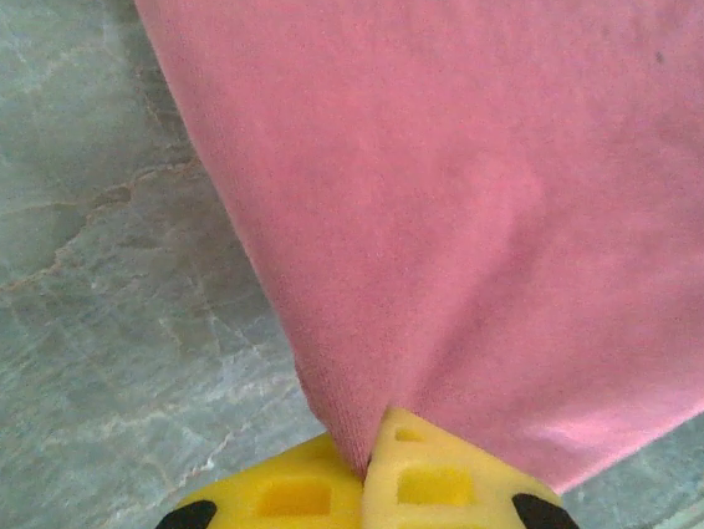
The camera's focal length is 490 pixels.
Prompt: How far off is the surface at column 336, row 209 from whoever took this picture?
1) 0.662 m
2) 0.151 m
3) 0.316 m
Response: 2

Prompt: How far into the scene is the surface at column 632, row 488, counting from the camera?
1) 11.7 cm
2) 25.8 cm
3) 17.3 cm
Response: 2

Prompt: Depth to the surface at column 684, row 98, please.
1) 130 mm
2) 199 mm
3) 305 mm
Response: 2

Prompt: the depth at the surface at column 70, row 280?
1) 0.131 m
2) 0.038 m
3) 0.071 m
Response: 1

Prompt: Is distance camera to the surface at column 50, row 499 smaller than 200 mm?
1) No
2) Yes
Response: 2

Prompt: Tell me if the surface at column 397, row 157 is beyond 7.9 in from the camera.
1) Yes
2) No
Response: 2

